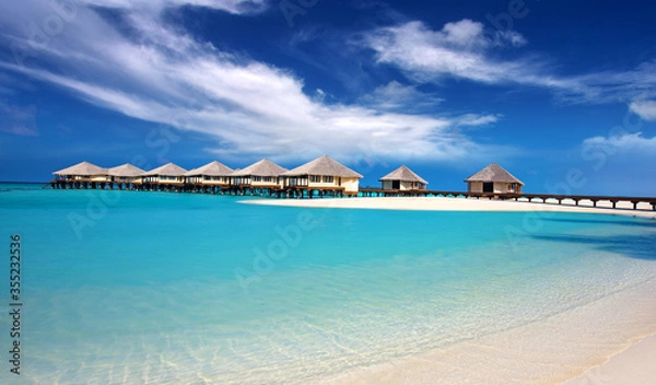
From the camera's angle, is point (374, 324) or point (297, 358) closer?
point (297, 358)

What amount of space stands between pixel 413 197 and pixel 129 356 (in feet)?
138

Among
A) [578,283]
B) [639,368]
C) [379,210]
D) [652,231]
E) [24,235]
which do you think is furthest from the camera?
[379,210]

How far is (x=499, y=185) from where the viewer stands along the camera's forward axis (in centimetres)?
4181

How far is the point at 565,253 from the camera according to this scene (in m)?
11.4

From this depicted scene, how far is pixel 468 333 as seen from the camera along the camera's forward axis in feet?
15.6

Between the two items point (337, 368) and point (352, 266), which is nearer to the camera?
point (337, 368)

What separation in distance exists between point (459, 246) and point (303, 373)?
985 centimetres

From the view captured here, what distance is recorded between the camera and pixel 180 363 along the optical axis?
3988 millimetres

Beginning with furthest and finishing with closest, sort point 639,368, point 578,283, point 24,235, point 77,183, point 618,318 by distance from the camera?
point 77,183
point 24,235
point 578,283
point 618,318
point 639,368

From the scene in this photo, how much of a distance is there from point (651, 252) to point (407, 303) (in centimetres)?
1048

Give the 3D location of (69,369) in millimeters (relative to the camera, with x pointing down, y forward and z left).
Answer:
(1774, 3871, 2598)

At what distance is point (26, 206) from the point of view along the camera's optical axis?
29.7 metres

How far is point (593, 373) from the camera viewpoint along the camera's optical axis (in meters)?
3.33

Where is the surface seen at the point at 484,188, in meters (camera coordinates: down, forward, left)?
(-0.42, 42.47, -17.29)

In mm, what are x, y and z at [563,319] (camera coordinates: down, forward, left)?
(1716, 5191, -3174)

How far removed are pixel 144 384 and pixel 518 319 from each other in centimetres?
461

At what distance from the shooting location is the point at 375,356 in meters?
4.10

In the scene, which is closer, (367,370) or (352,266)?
(367,370)

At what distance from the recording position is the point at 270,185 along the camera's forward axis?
153 feet

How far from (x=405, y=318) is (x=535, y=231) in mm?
14660

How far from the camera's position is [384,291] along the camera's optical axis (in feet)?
22.6

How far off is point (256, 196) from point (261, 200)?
46.8ft
